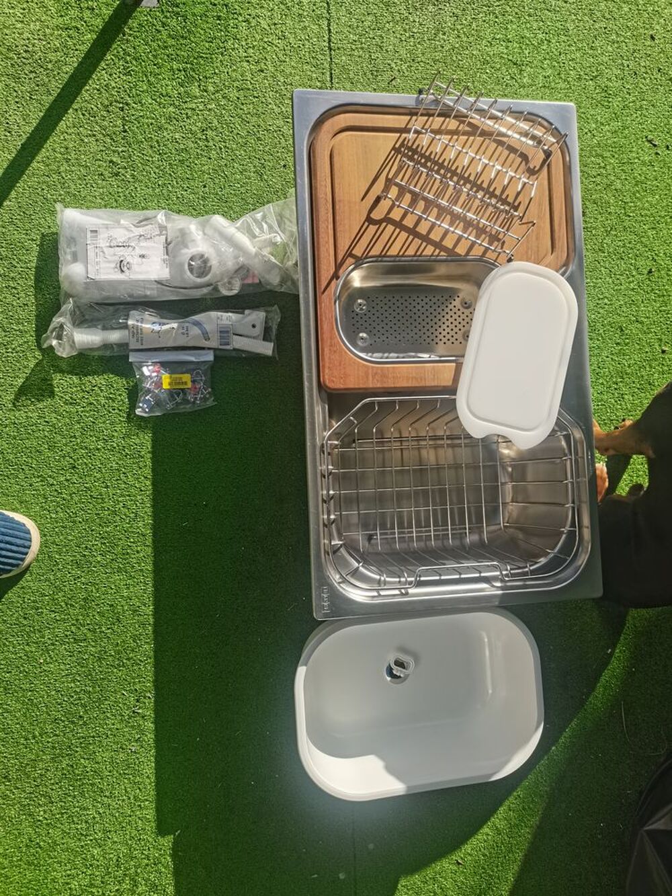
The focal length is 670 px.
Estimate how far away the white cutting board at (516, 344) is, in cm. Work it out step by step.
Edge pixels: (536, 264), (500, 436)
Actual size ≈ 29.7 cm
Size in pixels = √((536 − 500)² + (436 − 264)²) = 176 px
Distance = focal length × actual size ÷ size in pixels = 670 × 29.7 ÷ 176 = 113.1 cm
